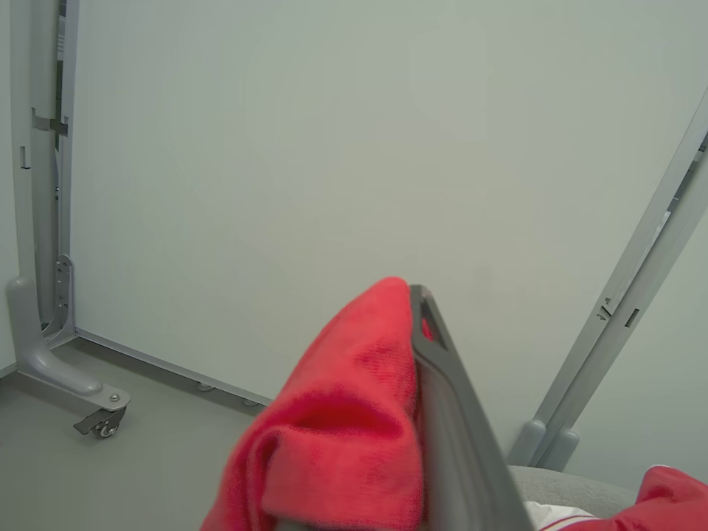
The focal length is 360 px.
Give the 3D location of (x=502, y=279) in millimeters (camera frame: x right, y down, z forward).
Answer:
(252, 24, 589)

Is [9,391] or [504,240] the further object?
[9,391]

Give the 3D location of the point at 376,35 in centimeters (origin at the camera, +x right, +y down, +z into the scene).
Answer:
(3.3, -33.6, 51.7)

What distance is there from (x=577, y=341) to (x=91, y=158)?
928mm

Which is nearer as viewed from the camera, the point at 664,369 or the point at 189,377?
the point at 664,369

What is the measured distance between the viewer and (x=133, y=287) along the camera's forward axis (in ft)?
2.48

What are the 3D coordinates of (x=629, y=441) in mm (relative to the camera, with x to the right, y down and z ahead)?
(517, 333, 617)

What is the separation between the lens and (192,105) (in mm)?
614

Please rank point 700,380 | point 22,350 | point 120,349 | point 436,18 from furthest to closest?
point 120,349, point 22,350, point 700,380, point 436,18

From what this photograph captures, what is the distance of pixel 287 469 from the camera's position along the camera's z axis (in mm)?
59

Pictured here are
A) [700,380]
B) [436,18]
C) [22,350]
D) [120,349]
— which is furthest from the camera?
[120,349]

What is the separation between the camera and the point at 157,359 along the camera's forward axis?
0.80 m

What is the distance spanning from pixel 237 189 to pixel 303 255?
0.16 m

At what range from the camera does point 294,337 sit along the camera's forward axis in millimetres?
709

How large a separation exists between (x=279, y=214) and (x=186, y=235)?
18.8cm

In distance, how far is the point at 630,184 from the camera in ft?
1.65

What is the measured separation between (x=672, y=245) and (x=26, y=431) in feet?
3.75

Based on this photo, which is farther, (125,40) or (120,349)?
(120,349)

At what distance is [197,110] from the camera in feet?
2.02

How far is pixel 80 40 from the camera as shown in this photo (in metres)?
0.62

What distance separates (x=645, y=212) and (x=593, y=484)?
403 mm

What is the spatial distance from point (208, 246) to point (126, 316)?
0.26 m

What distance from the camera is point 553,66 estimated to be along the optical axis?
18.87 inches
